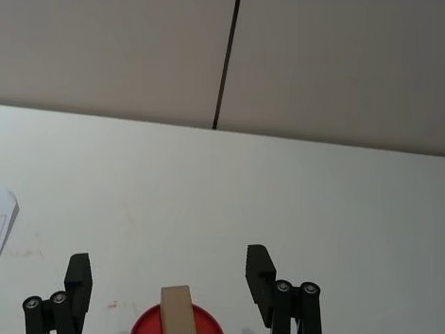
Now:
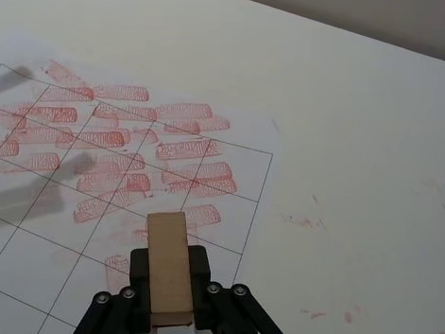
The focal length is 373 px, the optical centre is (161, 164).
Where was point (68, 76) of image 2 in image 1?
out of view
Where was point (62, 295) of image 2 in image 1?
out of view
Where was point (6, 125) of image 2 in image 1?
out of view
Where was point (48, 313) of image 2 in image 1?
out of view
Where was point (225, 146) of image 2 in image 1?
out of view
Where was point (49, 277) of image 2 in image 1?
out of view
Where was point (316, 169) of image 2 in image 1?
[42, 220]
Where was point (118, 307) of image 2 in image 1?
on the gripper
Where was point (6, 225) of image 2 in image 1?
out of view
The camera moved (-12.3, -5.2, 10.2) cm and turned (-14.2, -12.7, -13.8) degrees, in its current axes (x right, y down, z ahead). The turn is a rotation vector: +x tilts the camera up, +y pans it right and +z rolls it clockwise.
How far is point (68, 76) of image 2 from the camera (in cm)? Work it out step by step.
Match in image 1: out of view, so can't triangulate
Depth: about 25.3 cm
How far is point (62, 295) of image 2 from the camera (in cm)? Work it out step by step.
Match in image 1: out of view, so can't triangulate
Depth: about 19.5 cm
